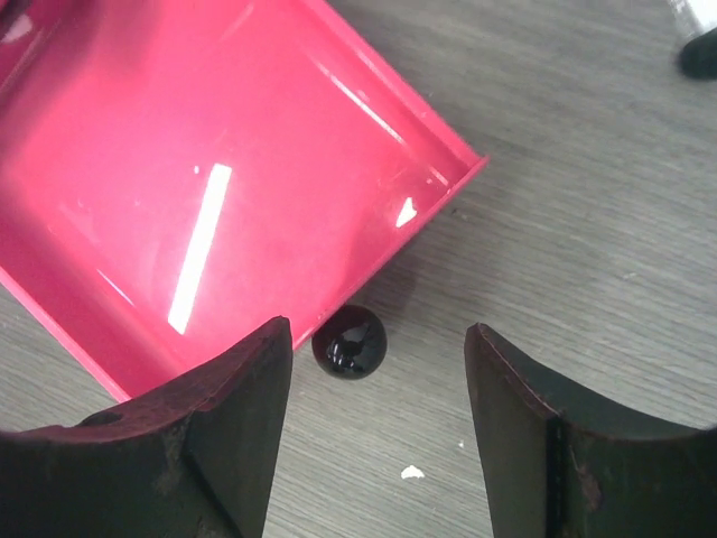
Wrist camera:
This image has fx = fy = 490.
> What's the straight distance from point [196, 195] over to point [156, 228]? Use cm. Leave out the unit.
2.5
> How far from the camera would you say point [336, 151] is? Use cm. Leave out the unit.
21.0
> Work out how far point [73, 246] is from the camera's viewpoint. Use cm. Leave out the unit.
23.8
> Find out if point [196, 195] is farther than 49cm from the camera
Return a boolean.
false
